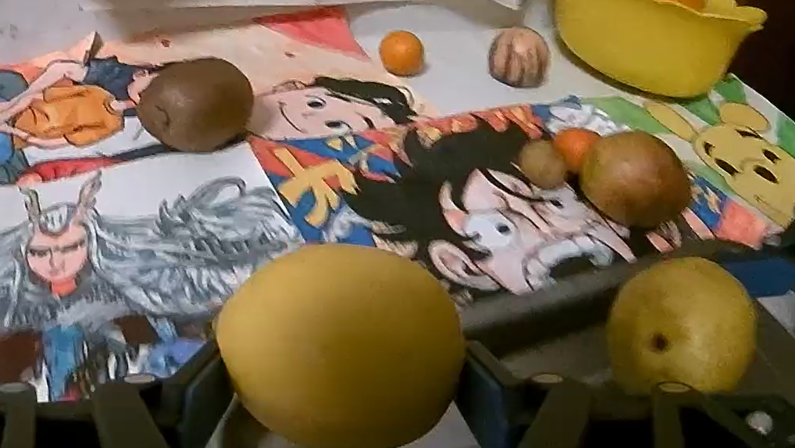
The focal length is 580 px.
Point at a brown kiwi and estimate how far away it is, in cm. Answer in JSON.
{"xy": [196, 105], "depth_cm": 29.0}
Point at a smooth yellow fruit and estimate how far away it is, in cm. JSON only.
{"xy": [339, 345], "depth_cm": 12.1}
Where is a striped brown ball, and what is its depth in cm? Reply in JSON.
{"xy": [517, 51], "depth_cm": 41.6}
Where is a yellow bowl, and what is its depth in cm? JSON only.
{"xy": [664, 48], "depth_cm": 40.7}
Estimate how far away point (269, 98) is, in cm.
37.6
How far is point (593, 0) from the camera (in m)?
0.426
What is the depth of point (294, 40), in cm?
44.3
